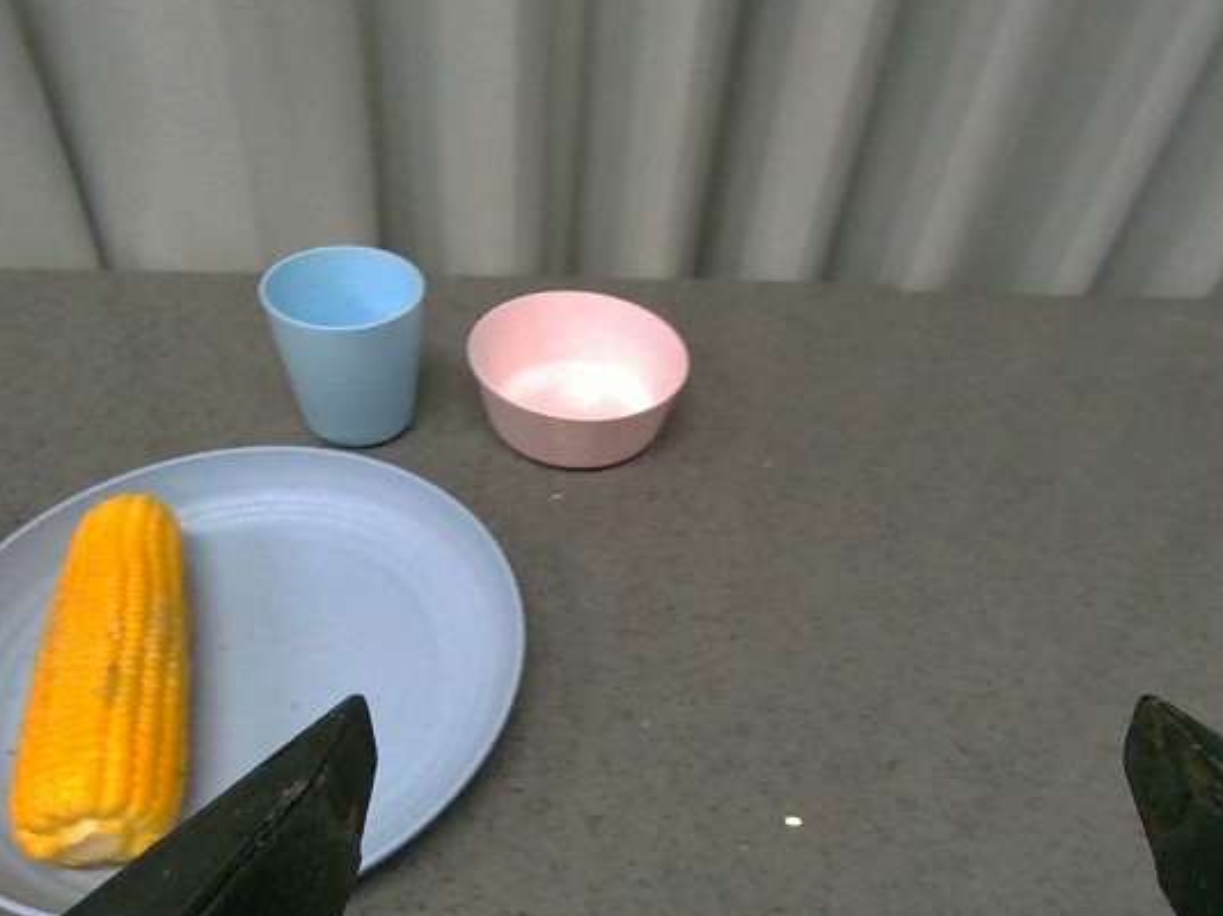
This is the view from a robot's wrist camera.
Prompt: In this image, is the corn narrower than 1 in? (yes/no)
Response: No

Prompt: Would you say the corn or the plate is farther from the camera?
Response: The plate

